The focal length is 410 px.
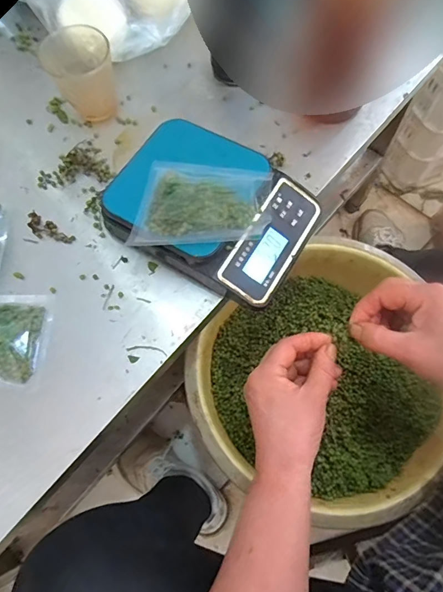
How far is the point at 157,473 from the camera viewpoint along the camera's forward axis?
706 millimetres

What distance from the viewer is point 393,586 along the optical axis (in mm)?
346

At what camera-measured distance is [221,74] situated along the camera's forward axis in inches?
22.18

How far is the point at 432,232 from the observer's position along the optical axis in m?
0.934

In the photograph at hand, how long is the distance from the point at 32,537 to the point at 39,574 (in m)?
0.294

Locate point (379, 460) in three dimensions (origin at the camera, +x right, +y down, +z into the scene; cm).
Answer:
(21.2, 22.0, 54.3)

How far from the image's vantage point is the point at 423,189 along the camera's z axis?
996mm

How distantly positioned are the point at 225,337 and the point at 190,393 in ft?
0.380

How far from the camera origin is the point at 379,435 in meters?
0.560

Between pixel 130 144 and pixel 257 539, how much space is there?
46.8cm

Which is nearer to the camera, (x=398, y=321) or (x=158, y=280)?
(x=398, y=321)

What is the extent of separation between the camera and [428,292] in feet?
1.091

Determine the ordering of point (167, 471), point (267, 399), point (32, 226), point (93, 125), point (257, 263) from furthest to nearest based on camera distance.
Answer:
point (167, 471)
point (93, 125)
point (32, 226)
point (257, 263)
point (267, 399)

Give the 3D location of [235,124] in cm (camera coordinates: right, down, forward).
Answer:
(1.8, -22.8, 54.1)

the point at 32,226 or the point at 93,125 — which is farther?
the point at 93,125

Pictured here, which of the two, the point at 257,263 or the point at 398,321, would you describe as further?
the point at 257,263

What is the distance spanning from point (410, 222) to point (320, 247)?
49.0cm

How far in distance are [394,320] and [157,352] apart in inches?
9.39

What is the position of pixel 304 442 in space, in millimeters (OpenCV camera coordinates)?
(66, 117, 325)

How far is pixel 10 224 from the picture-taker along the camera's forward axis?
0.491 m

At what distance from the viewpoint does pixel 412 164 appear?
36.91 inches

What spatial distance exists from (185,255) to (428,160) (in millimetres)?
737

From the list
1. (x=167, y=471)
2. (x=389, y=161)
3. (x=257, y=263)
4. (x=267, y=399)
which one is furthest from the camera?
(x=389, y=161)
